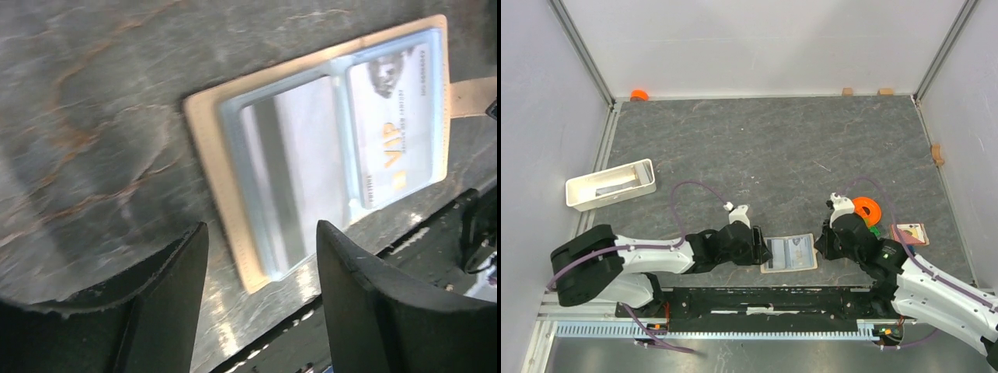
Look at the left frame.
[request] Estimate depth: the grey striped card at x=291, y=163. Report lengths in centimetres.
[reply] 15.8 centimetres
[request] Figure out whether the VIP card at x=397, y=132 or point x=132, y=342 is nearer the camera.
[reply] Point x=132, y=342
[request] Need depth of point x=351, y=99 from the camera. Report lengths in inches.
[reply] 6.6 inches
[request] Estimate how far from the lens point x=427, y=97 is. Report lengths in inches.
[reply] 7.4 inches
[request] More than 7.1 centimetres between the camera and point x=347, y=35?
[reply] Yes
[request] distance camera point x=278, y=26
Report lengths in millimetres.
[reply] 147 millimetres
